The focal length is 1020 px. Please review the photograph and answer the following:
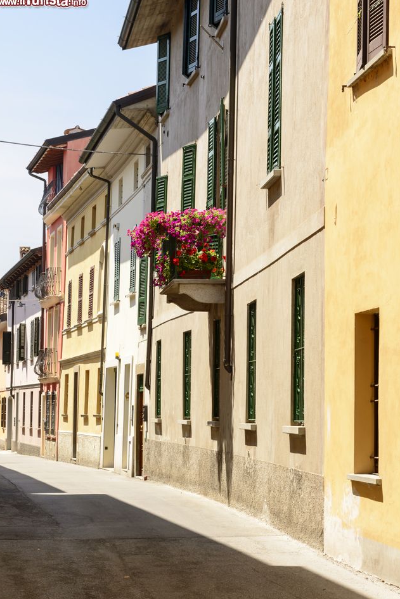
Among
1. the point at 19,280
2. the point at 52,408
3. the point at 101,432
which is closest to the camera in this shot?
the point at 101,432

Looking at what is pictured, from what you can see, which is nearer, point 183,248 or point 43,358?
point 183,248

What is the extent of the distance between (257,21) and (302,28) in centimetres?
267

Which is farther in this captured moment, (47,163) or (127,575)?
(47,163)

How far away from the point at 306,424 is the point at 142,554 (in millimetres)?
2246

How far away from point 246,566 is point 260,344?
14.0 feet

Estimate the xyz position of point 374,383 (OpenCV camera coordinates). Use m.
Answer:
(1.61, 0.77, 9.43)

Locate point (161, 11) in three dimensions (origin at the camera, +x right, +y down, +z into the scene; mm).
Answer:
(-790, -5900, 20936)

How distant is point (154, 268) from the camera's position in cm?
1671

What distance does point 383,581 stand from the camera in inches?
332

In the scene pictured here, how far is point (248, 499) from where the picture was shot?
44.4ft

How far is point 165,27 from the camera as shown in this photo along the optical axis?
71.4 ft

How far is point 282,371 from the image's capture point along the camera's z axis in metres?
12.1

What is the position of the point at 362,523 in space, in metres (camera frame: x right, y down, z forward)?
(1.43, 1.98, 9.00)

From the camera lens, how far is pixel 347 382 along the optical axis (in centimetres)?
962

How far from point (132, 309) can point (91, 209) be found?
8.18 meters

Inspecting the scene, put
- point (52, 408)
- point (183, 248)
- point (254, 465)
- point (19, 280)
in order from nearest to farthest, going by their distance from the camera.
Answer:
point (254, 465)
point (183, 248)
point (52, 408)
point (19, 280)

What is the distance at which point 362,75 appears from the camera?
9397 millimetres

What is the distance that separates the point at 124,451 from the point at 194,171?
9.30 m

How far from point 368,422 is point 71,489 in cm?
968

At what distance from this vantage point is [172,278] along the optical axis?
52.0 ft

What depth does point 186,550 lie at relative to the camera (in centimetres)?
1048

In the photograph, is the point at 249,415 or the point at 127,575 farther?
the point at 249,415
